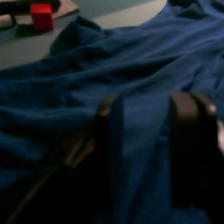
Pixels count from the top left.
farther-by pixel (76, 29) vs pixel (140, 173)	139 mm.
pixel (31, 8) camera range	465 mm.
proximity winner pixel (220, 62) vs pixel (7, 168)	Pixel (7, 168).
